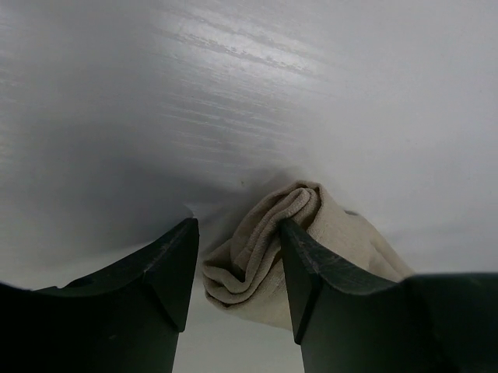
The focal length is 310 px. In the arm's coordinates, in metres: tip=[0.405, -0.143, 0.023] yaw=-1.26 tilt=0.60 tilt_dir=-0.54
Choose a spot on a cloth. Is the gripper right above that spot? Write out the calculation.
Cloth: at (244, 279)
Spot straight below the gripper: (239, 223)
Offset right in the image ≈ -0.005 m
Offset up in the image ≈ -0.022 m
Image right, in the arm's axes = (cos(yaw), sin(yaw)) = (cos(-1.26), sin(-1.26)) = (0.306, -0.952)
Image up, in the arm's axes = (-sin(yaw), cos(yaw)) = (0.952, 0.306)
Move = offset right × image right + offset up × image up = -0.005 × (0.306, -0.952) + (-0.022) × (0.952, 0.306) = (-0.022, -0.002) m
New position = tip + move = (0.405, -0.143) + (-0.022, -0.002) = (0.383, -0.145) m
Distance to move = √((-0.022)² + (-0.002)²) = 0.022 m
Lined up (within 0.02 m)? 0.022 ≥ 0.02, so no
